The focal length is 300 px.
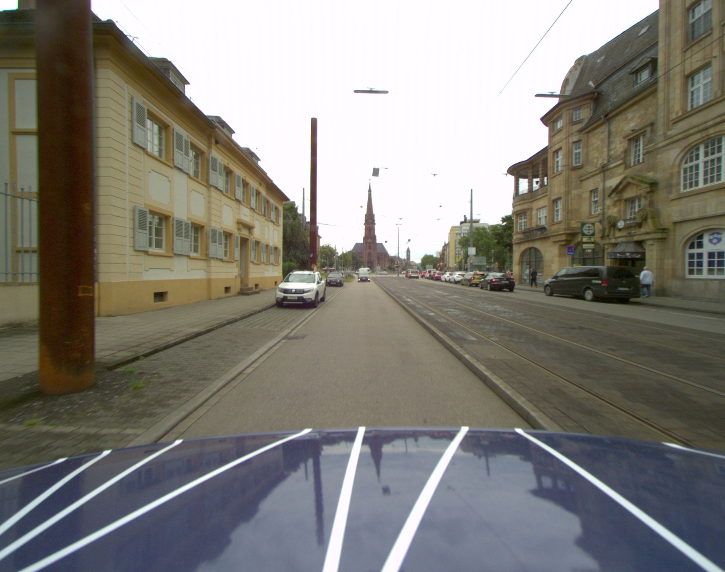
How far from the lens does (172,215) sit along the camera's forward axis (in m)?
10.9

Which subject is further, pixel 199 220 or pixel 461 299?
pixel 461 299

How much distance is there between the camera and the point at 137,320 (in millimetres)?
8770

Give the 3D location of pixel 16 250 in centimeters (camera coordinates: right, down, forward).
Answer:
(-937, -97, 820)

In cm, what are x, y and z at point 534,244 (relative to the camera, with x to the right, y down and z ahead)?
(1623, -397, 2871)

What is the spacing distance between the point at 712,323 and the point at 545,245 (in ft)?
60.1

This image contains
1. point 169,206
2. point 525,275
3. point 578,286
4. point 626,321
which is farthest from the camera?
point 525,275

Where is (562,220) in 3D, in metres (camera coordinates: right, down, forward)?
(15.94, -5.24, 24.16)

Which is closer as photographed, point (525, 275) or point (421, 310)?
point (421, 310)

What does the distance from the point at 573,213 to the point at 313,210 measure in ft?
65.1

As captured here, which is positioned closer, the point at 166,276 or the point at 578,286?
the point at 166,276

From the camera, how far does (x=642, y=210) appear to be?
17296 mm

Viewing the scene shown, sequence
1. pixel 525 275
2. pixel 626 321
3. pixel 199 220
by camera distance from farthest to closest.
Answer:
pixel 525 275 → pixel 199 220 → pixel 626 321

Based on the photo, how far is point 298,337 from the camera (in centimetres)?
807

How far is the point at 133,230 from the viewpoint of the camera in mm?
8930

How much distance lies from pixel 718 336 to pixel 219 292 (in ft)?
54.9

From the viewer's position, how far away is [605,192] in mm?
20502

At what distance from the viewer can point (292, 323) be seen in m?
9.97

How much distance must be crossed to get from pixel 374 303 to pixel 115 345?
34.7 feet

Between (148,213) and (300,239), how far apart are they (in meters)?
22.3

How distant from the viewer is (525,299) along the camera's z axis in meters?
16.7

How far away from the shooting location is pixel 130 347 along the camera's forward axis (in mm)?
6091

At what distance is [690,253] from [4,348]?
25.8 m
